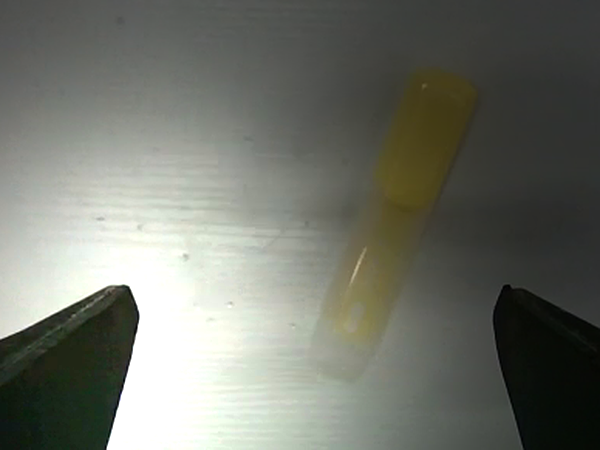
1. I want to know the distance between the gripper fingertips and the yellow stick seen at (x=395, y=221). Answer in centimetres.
roughly 7.9 cm
